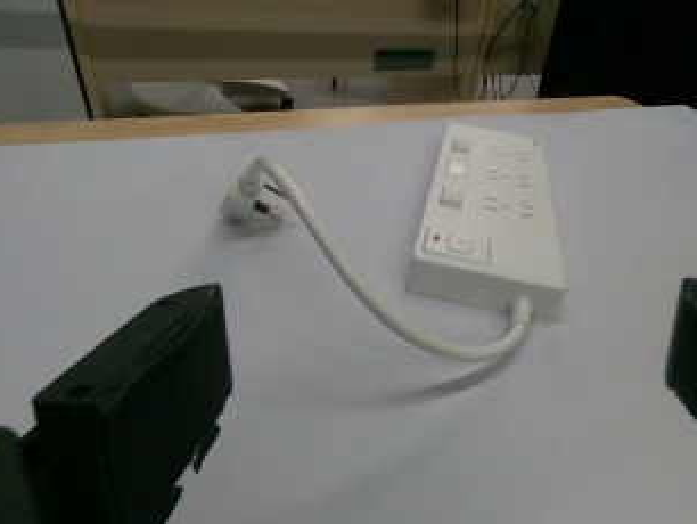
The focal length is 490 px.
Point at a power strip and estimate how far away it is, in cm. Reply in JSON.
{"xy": [488, 260], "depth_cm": 27.2}
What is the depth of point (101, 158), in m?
0.359
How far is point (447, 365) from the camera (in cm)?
23.9
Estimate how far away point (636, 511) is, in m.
0.190
